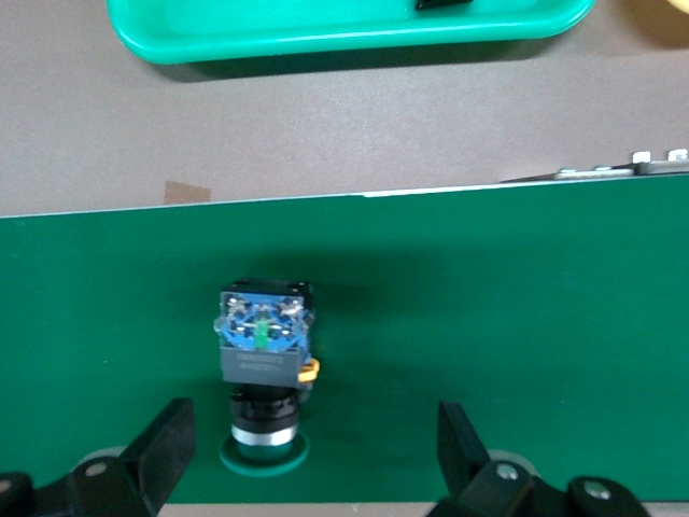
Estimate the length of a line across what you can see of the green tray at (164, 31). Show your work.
Real size ≈ 23.0 cm
Edge pixels: (116, 31), (561, 31)
Apparent size = 561 - 116 = 445 px
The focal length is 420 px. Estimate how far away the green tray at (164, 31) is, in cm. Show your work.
Depth = focal length · real size / apparent size = 420 · 23.0 / 445 = 21.7 cm
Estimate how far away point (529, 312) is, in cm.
18.4
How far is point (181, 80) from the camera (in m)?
0.246
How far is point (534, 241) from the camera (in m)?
0.178
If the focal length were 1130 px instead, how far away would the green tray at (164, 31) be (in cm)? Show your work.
Depth = focal length · real size / apparent size = 1130 · 23.0 / 445 = 58.4 cm
